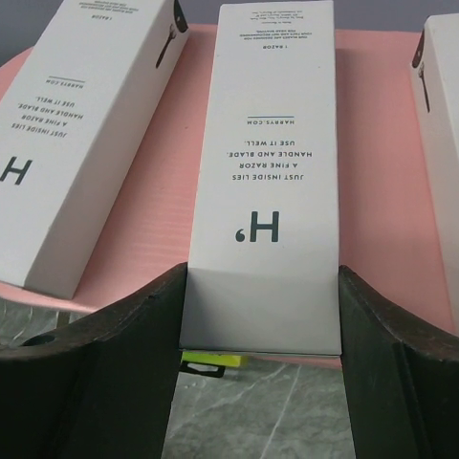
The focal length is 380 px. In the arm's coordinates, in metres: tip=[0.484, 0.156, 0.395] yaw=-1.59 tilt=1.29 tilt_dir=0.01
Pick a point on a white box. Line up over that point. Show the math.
White box: pixel (44, 169)
Where the gripper would land: (260, 274)
Offset right in the image ≈ -0.091 m
Offset up in the image ≈ 0.041 m
Image right, in the arm's axes = (cos(yaw), sin(yaw)) = (cos(-1.59), sin(-1.59)) = (-0.019, -1.000)
Image up, in the arm's axes = (-sin(yaw), cos(yaw)) = (1.000, -0.019)
Move = offset right · image right + offset up · image up = -0.091 · (-0.019, -1.000) + 0.041 · (1.000, -0.019) = (0.043, 0.090) m
Target = tip + move = (0.484, 0.156) + (0.043, 0.090) = (0.527, 0.246) m
Distance to move = √(0.043² + 0.090²) = 0.100 m
Lined up to begin with (within 0.02 m)? 0.100 ≥ 0.02, so no
